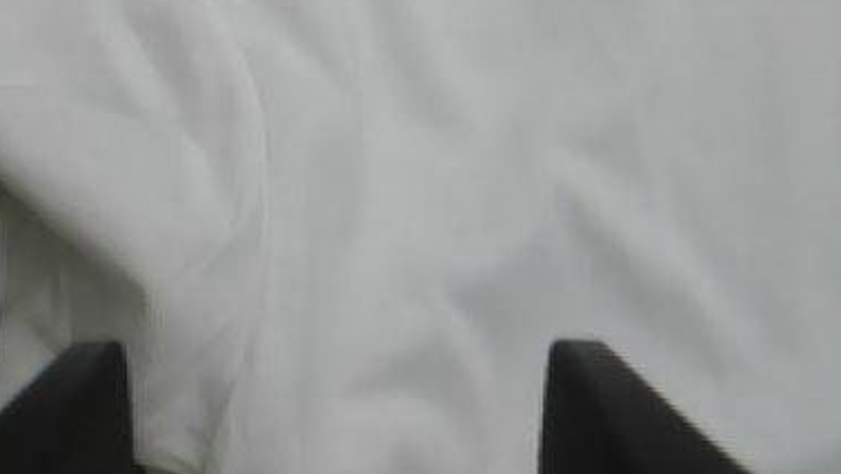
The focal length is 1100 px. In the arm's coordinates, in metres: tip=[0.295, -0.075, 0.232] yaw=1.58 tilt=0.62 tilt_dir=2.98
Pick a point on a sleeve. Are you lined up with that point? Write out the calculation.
Sleeve: pixel (16, 27)
Going straight down, the gripper lands at: (281, 416)
Error right in the image ≈ -0.060 m
Error up in the image ≈ 0.091 m
Image right, in the arm's axes = (cos(yaw), sin(yaw)) = (cos(1.58), sin(1.58)) = (-0.009, 1.000)
Image up, in the arm's axes = (-sin(yaw), cos(yaw)) = (-1.000, -0.009)
Move = error right · image right + error up · image up = -0.060 · (-0.009, 1.000) + 0.091 · (-1.000, -0.009) = (-0.090, -0.061) m
Target = tip + move = (0.295, -0.075) + (-0.090, -0.061) = (0.205, -0.136) m
Distance to move = √((-0.090)² + (-0.061)²) = 0.109 m
Lined up (within 0.02 m)? 0.109 ≥ 0.02, so no
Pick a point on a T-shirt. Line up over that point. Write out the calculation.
T-shirt: pixel (386, 23)
Going straight down, the gripper lands at: (281, 416)
Error right in the image ≈ 0.031 m
Error up in the image ≈ 0.098 m
Image right, in the arm's axes = (cos(yaw), sin(yaw)) = (cos(1.58), sin(1.58)) = (-0.009, 1.000)
Image up, in the arm's axes = (-sin(yaw), cos(yaw)) = (-1.000, -0.009)
Move = error right · image right + error up · image up = 0.031 · (-0.009, 1.000) + 0.098 · (-1.000, -0.009) = (-0.098, 0.030) m
Target = tip + move = (0.295, -0.075) + (-0.098, 0.030) = (0.197, -0.045) m
Distance to move = √((-0.098)² + 0.030²) = 0.102 m
Already lined up (within 0.02 m)? 0.102 ≥ 0.02, so no
